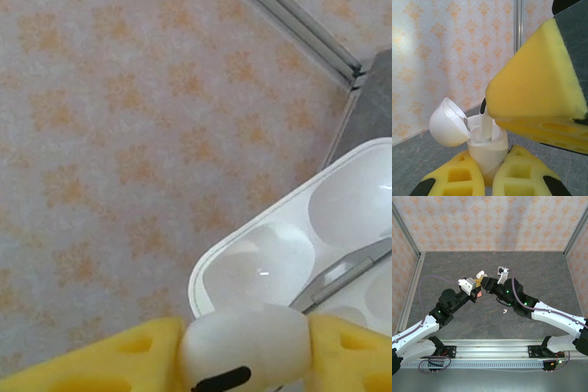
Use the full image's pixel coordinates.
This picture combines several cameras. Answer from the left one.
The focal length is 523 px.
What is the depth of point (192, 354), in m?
0.077
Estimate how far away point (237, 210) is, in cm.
75.8
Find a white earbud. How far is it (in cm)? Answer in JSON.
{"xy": [242, 354], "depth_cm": 7.7}
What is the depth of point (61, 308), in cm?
61.7
